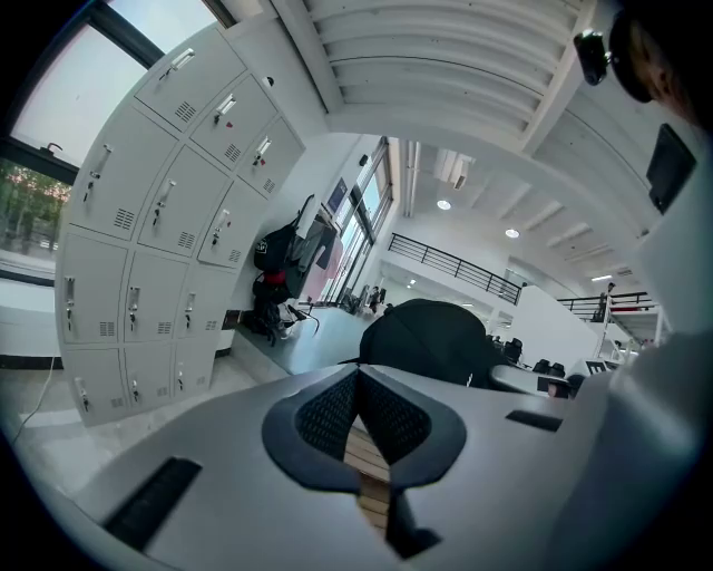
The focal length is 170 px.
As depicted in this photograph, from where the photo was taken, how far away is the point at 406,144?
351.1 centimetres

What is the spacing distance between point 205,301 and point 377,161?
432.9 centimetres

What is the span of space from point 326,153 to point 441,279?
235.13 inches

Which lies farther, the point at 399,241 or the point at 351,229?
the point at 399,241

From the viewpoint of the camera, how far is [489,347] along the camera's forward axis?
19.0 cm

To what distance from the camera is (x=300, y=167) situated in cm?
147.6

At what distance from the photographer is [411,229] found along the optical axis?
6.594 meters

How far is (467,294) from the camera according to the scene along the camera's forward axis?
19.528ft

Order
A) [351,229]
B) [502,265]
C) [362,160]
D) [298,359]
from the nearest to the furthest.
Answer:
[298,359] → [362,160] → [351,229] → [502,265]

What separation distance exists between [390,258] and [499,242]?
15.619 feet

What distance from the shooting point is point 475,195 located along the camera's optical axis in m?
4.967

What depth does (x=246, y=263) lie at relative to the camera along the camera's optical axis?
1404 mm

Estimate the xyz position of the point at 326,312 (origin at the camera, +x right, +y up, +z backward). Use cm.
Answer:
(-72.3, -70.2, -403.8)

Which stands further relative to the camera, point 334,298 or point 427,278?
point 427,278

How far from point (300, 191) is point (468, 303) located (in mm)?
7349

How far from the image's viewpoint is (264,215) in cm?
91.7

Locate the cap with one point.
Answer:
(435,337)

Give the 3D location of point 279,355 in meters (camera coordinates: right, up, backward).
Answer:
(-0.724, -0.666, -1.426)
